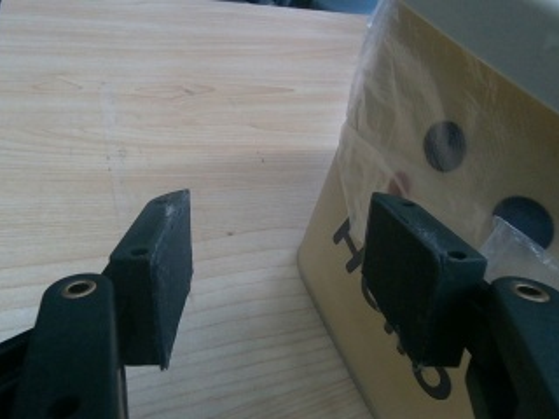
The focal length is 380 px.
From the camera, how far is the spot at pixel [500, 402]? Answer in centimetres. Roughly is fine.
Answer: 6
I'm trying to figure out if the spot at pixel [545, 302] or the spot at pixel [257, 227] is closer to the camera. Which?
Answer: spot at pixel [545, 302]
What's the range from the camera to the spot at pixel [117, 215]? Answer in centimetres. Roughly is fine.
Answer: 19
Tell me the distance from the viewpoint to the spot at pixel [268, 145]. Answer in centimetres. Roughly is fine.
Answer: 27
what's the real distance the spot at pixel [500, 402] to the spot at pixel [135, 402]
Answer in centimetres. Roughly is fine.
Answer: 12
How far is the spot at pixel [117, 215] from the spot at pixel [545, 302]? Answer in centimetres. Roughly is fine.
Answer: 18
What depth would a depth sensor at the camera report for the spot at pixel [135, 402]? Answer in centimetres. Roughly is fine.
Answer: 14
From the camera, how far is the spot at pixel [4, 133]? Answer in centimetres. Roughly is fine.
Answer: 21
